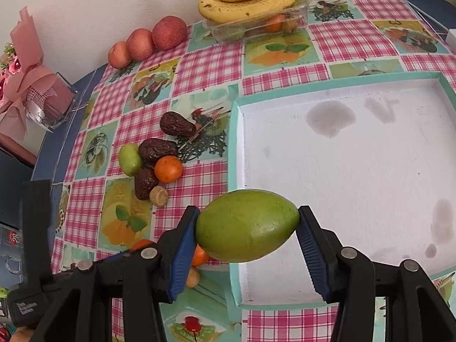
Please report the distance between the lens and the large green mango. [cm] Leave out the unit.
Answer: 9.4
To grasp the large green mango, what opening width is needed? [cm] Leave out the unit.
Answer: 5.0
